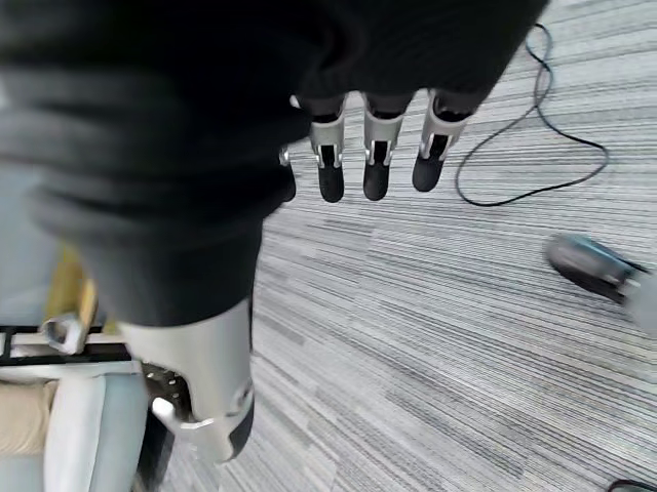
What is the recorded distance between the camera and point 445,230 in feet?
2.313

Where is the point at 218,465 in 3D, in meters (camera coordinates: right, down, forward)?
(-0.335, 0.714, 1.136)

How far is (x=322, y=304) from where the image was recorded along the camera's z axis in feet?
3.019

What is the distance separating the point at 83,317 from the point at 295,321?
63.7 centimetres

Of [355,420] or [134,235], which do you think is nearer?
[134,235]

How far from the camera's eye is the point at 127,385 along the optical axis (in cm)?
124.4

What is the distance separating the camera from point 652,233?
47.5cm

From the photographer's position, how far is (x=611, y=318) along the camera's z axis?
1.620 ft

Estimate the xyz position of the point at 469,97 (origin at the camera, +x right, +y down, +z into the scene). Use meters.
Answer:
(0.039, -0.041, 0.081)

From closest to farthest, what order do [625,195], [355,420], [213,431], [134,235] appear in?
[134,235] → [213,431] → [625,195] → [355,420]

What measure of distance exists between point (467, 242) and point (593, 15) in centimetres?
45.5

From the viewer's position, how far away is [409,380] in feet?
2.309

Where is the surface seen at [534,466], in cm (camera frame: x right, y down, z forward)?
(35.9, 33.4, 52.6)

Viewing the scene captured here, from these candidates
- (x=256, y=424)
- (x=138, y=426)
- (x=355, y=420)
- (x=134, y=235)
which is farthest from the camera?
(x=138, y=426)

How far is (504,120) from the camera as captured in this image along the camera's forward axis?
0.652m

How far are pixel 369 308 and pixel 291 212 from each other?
1.500ft

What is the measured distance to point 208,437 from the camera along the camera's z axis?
76mm

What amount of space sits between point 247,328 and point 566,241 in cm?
64.7

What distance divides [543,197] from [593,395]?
334mm

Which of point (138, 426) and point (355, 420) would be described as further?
point (138, 426)

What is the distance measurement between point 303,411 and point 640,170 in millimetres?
876

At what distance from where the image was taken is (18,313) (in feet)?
3.283
